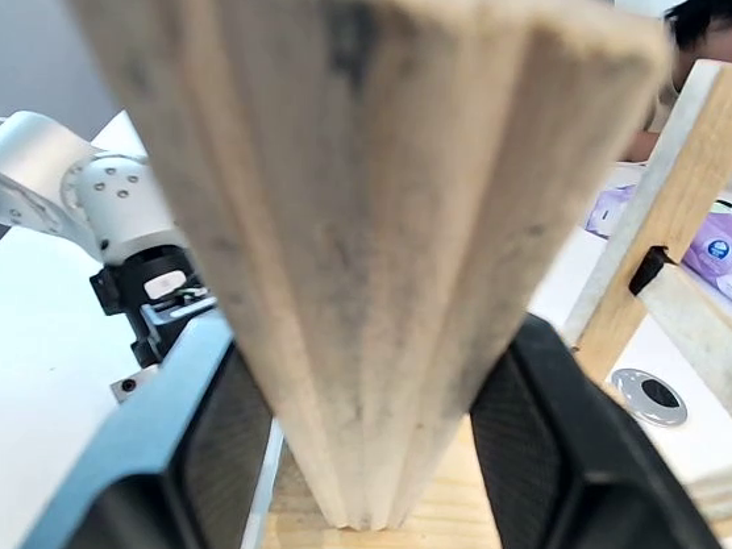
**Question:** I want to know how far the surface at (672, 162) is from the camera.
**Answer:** about 174 millimeters

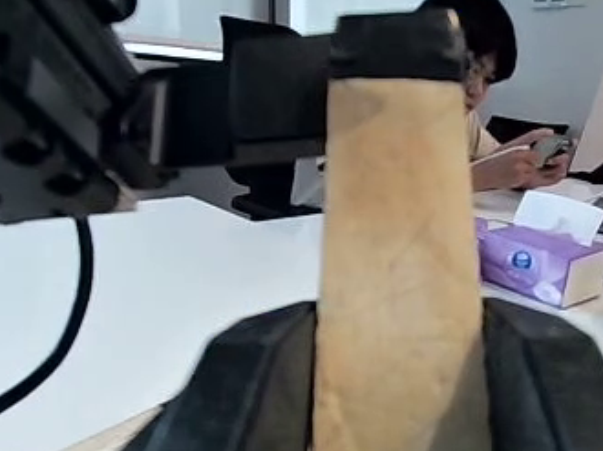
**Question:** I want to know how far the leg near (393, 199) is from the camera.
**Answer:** about 99 millimeters

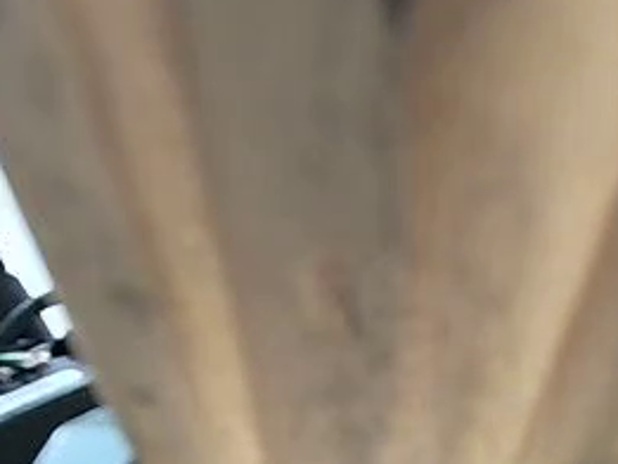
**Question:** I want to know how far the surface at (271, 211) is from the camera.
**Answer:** about 51 millimeters

